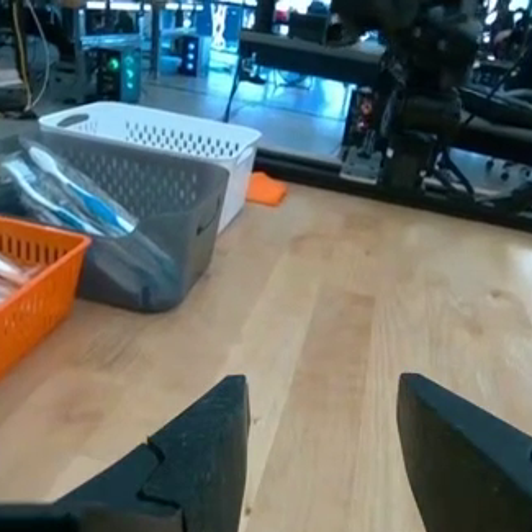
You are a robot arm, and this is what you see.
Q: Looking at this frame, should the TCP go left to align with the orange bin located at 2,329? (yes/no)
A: yes
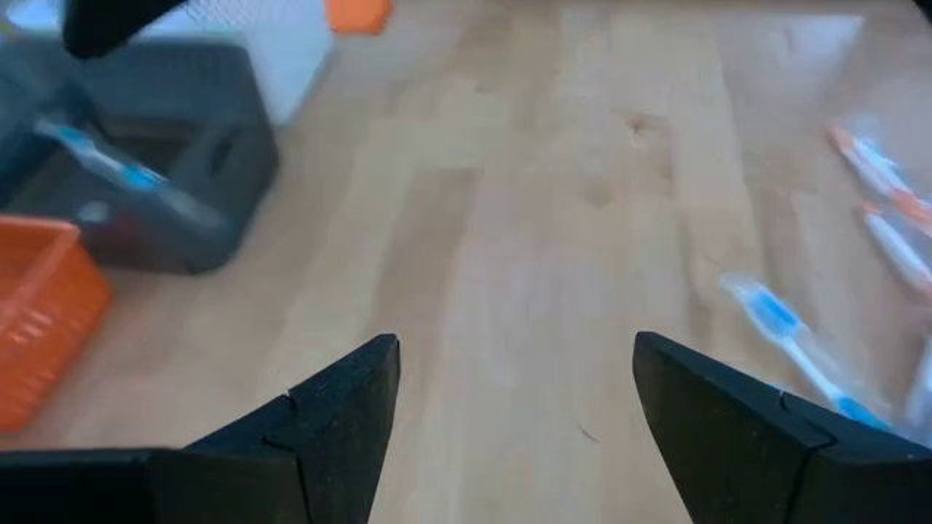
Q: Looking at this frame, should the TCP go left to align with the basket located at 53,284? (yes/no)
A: yes
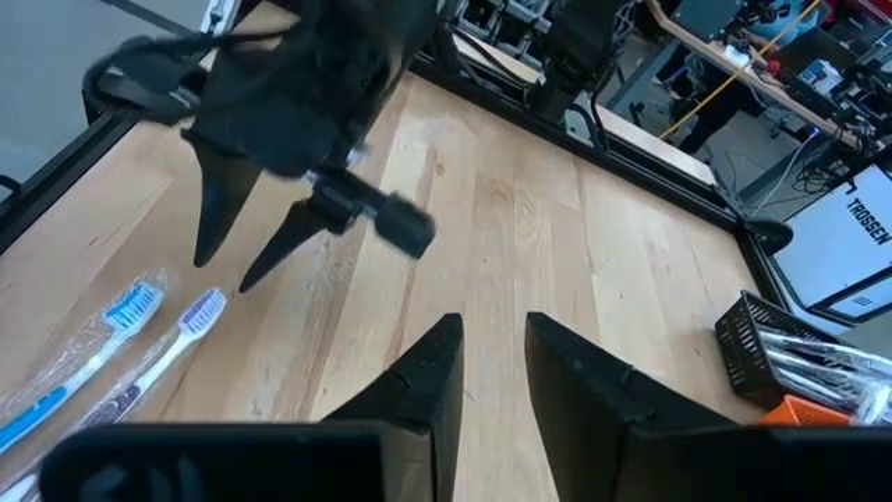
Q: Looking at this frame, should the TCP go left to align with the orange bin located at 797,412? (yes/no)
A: no
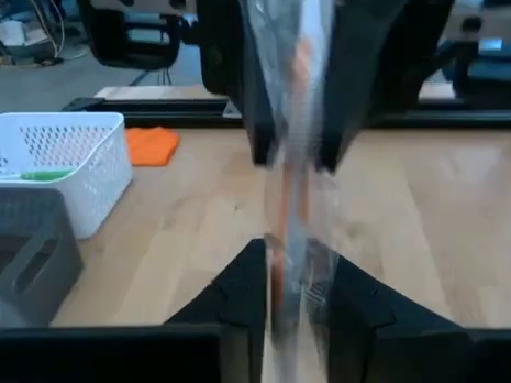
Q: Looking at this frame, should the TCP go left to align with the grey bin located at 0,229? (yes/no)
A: yes
